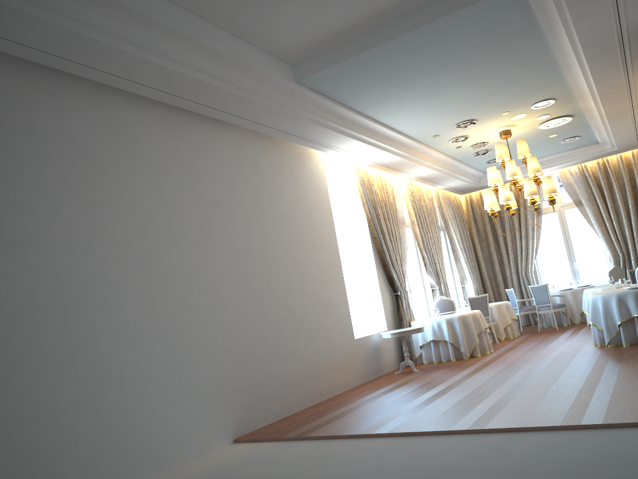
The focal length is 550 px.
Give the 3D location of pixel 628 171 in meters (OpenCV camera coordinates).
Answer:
(8.11, -1.77, 14.46)

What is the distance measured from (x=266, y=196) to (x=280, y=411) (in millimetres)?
3092

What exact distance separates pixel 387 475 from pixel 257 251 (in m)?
4.12

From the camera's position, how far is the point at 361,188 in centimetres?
1094

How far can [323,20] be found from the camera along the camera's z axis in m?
6.32

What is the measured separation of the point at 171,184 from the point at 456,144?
7.02 metres

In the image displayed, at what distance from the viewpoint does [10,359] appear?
4.63 metres

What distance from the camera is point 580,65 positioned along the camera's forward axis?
788 cm

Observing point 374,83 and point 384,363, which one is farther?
point 384,363

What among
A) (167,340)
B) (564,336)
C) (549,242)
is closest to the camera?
(167,340)

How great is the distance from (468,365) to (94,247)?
660cm

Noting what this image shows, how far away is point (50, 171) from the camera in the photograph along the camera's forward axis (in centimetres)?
532

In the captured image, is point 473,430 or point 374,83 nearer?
point 473,430

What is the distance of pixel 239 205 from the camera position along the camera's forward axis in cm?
771

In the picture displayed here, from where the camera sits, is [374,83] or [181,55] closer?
[181,55]

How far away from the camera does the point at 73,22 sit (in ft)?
15.7

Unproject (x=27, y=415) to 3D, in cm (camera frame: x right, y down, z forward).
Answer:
(-245, 148, 465)

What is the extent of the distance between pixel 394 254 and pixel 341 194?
1.66m

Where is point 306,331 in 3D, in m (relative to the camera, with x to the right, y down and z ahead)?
(-0.19, 1.40, 8.43)

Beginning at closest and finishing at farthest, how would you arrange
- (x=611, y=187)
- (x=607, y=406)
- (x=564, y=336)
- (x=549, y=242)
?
1. (x=607, y=406)
2. (x=564, y=336)
3. (x=611, y=187)
4. (x=549, y=242)

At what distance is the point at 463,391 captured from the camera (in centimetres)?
712

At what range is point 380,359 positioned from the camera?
33.8 ft

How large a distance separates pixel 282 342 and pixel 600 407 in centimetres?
416
